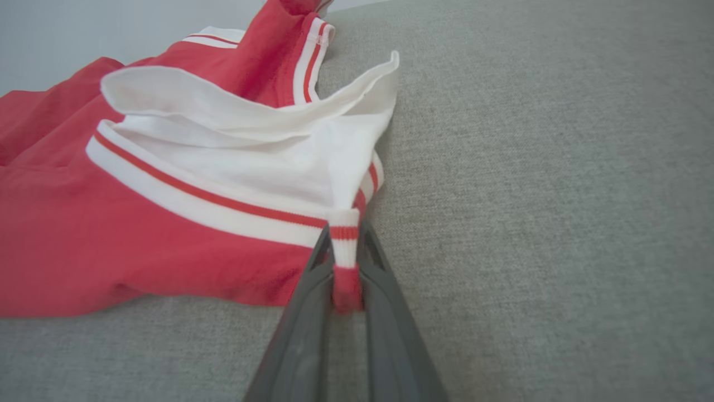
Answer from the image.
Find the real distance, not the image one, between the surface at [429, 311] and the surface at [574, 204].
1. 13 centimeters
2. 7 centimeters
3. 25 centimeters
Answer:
2.
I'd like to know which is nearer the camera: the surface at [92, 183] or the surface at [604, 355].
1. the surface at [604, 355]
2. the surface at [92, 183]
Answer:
1.
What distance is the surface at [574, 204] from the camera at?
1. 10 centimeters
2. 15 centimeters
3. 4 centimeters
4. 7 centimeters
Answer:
1.
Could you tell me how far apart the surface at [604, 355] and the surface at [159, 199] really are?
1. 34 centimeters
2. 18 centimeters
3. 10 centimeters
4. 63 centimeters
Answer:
2.
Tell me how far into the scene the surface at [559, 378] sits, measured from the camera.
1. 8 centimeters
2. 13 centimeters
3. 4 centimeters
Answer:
1.
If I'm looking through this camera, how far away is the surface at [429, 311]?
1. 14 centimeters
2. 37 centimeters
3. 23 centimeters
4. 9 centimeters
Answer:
4.
